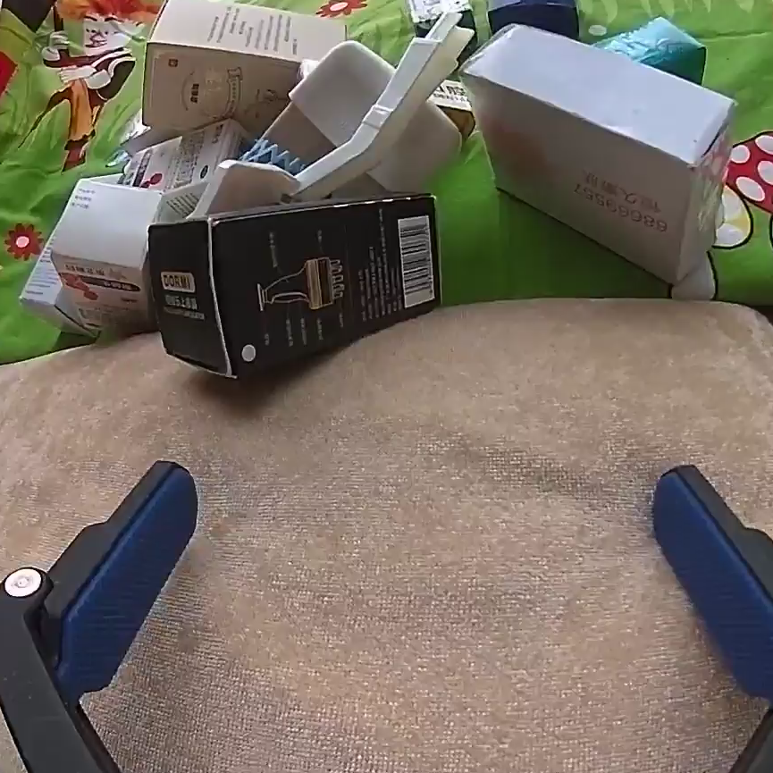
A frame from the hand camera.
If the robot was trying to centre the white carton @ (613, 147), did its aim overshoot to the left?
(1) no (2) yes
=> (2) yes
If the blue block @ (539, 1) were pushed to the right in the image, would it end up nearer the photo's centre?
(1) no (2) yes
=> (1) no
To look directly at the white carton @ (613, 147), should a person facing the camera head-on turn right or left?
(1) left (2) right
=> (1) left
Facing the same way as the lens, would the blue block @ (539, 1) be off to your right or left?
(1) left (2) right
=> (2) right
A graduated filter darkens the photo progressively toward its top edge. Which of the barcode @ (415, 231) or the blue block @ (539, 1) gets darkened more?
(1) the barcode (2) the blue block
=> (2) the blue block
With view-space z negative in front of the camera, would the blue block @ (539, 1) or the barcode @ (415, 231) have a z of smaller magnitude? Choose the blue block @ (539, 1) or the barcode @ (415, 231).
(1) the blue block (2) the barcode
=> (2) the barcode
